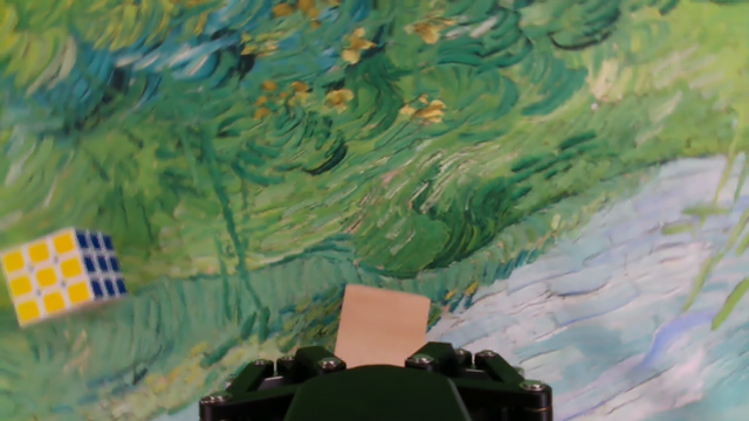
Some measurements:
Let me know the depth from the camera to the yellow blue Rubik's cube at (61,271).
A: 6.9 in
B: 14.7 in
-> B
